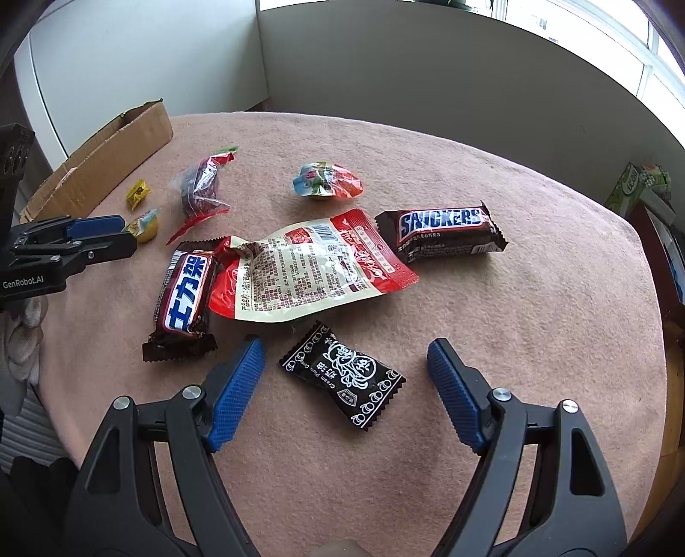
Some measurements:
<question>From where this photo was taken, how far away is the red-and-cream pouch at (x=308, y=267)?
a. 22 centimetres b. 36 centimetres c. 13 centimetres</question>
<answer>c</answer>
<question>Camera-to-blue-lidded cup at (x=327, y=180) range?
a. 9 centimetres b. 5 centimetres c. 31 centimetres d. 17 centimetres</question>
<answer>d</answer>
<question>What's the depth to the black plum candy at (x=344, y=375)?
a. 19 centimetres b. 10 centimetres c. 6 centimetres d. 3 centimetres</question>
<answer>b</answer>
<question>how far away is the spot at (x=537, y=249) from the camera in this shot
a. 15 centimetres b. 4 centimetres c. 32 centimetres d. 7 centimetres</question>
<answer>a</answer>
